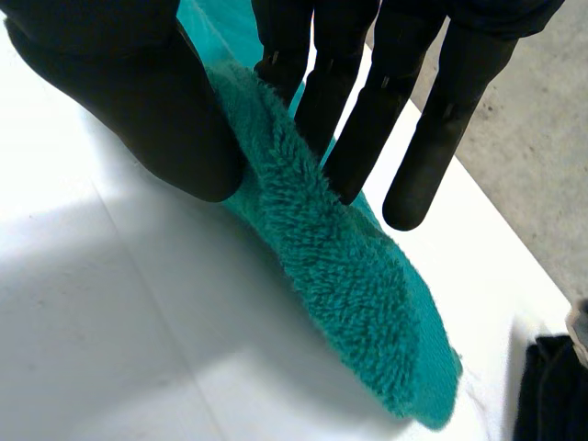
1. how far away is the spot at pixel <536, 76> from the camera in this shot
Close to 49.5 cm.
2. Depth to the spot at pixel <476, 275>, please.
That's 33.9 cm.
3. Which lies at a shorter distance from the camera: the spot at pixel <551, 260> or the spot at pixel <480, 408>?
The spot at pixel <480, 408> is the nearer one.
